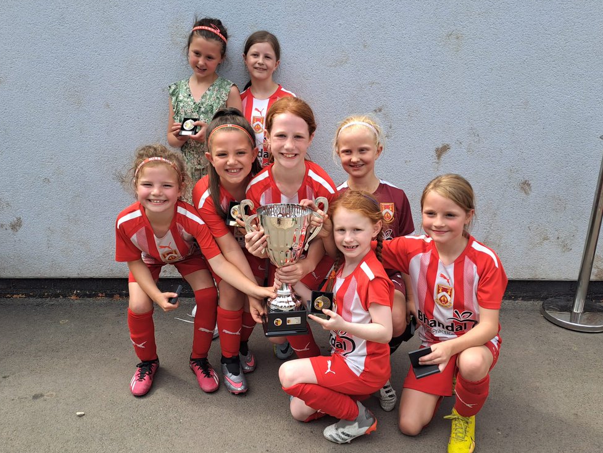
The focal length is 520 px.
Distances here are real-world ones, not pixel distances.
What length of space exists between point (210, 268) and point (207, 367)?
0.53m

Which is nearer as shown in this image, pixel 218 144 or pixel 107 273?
pixel 218 144

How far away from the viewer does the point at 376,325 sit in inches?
85.1

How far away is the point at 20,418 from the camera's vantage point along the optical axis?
247 centimetres

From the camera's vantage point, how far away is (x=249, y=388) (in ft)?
8.97

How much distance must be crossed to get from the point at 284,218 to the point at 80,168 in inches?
76.1

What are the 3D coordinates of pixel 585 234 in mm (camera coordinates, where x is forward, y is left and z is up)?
(3604, -1980, -56)

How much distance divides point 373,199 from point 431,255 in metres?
0.40

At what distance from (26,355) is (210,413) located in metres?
1.24

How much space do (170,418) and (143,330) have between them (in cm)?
48

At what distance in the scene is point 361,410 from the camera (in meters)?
2.32

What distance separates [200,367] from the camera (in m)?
2.79

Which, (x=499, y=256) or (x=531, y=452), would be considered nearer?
(x=531, y=452)

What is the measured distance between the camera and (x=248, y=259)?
2.83 m

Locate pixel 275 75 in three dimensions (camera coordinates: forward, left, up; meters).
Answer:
(3.35, 0.17, 0.96)

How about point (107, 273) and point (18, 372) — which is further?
point (107, 273)

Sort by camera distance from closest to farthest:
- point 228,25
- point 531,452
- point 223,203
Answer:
point 531,452 < point 223,203 < point 228,25

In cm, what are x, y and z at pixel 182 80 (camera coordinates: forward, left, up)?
(331, 75, 92)

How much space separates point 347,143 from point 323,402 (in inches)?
46.7

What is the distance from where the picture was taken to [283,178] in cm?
256

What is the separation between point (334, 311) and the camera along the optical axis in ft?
7.63

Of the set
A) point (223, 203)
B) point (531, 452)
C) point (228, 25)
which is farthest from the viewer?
point (228, 25)

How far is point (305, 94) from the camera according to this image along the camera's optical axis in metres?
3.39
